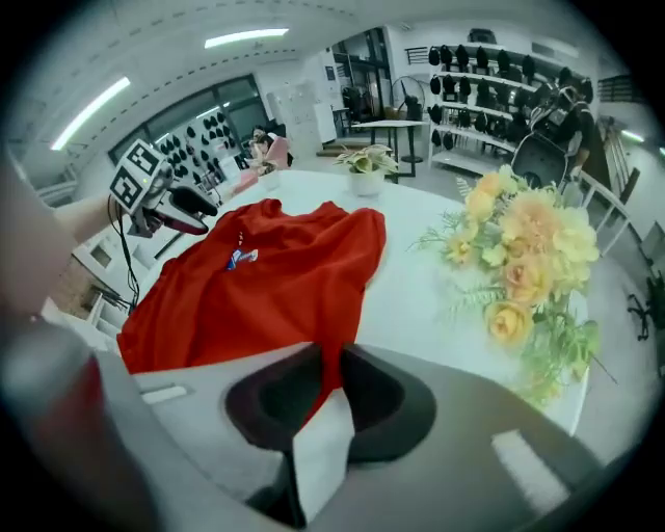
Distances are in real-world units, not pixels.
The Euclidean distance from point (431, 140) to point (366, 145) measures 154 centimeters.
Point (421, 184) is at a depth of 173 centimeters.
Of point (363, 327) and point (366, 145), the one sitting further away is point (366, 145).
